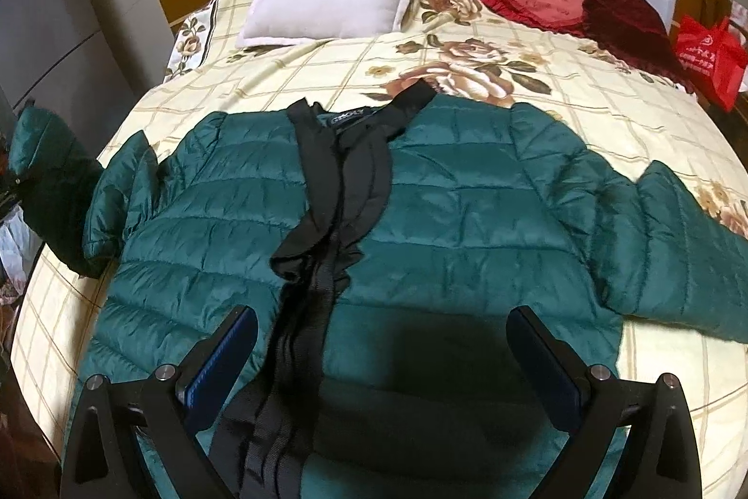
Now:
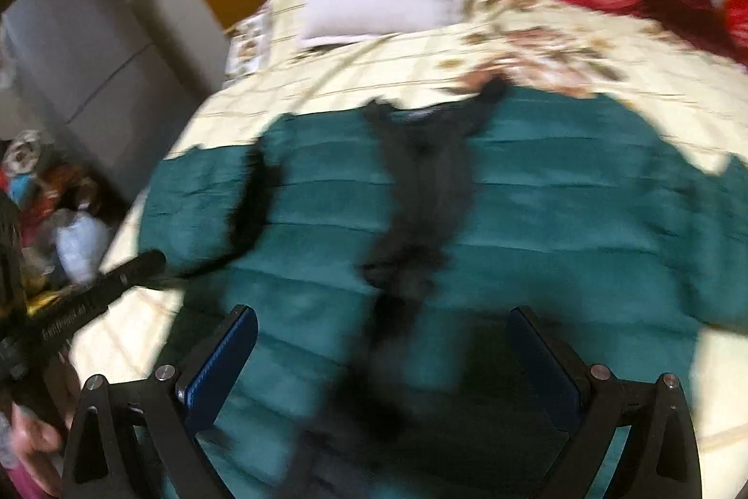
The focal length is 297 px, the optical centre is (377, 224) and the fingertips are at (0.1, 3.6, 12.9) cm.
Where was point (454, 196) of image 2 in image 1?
[370, 195]
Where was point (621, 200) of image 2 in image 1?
[534, 201]
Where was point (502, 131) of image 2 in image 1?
[420, 136]
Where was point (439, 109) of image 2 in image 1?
[361, 113]
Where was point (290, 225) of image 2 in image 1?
[212, 220]
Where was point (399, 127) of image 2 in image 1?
[324, 129]
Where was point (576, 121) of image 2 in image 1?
[494, 128]
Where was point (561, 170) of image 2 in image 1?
[475, 173]
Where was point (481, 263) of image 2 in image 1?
[394, 258]
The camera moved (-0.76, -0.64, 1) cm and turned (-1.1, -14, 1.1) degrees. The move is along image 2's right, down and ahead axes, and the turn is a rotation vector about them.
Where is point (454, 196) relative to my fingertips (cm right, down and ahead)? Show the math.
Match in image 1: (370, 195)
Lens distortion: too large to triangulate
Depth ≈ 21.0 cm
Right of the camera ≈ 5.6 cm
Down from the camera ≈ -2.0 cm
Offset = (right, down, depth) - fingertips = (5.6, -2.0, 21.0) - (0.1, 3.6, 12.9) = (5.5, -5.6, 8.1) cm
Between the fingers? no
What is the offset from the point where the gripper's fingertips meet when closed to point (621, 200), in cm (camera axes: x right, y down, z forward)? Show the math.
Match in image 1: (534, 201)
Lens distortion: too large to triangulate
Depth ≈ 15.8 cm
Right of the camera ≈ 17.4 cm
Down from the camera ≈ -1.7 cm
Offset = (right, down, depth) - fingertips = (17.4, -1.7, 15.8) - (0.1, 3.6, 12.9) = (17.3, -5.3, 2.9) cm
Between the fingers? no
